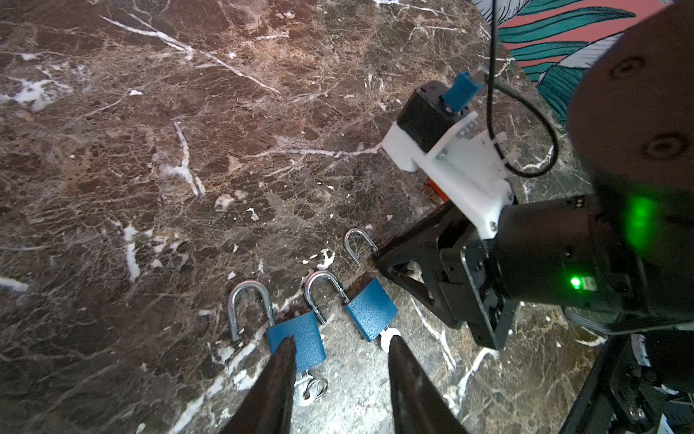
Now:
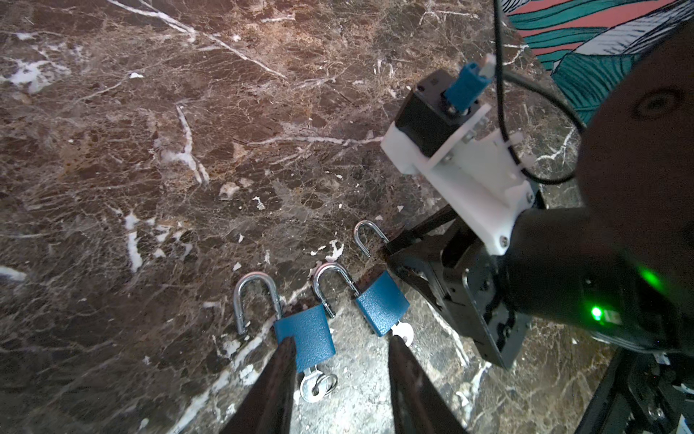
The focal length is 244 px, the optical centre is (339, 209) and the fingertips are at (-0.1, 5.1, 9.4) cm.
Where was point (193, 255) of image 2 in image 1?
[189, 265]
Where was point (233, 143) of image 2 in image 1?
[228, 156]
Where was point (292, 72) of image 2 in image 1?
[286, 87]
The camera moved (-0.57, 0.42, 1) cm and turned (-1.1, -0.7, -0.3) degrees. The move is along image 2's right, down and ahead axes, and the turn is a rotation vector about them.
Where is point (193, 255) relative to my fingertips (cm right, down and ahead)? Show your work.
In image 1: (189, 265)
Lens distortion: small
Without the rotation = (189, 265) rotated by (1.1, 0.7, 0.3) degrees = (193, 259)
Shift in y = 259 - 255 = 4 px, too small to triangulate
Estimated depth ≈ 17.7 cm
Right of the camera = (x - centre x) * depth / focal length = (193 - 339) * 17.7 / 244 = -10.6 cm
Down from the camera = (y - centre y) * depth / focal length = (255 - 209) * 17.7 / 244 = 3.3 cm
From the fingertips = (right, down, depth) - fingertips = (-10.6, 3.3, 17.7) - (-0.1, 5.1, 9.4) = (-10.5, -1.8, 8.3) cm
Is that point where the fingertips would close? no
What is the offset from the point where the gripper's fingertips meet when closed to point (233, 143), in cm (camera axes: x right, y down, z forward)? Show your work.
In image 1: (228, 156)
Lens distortion: small
Without the rotation = (228, 156) rotated by (1.1, 0.7, 0.3) degrees = (231, 151)
Shift in y = 151 - 143 = 8 px, too small to triangulate
Estimated depth ≈ 21.5 cm
Right of the camera ≈ -9.3 cm
Down from the camera ≈ -5.5 cm
From the fingertips = (right, down, depth) - fingertips = (-9.3, -5.5, 21.5) - (-0.1, 5.1, 9.4) = (-9.2, -10.6, 12.1) cm
Is that point where the fingertips would close? no
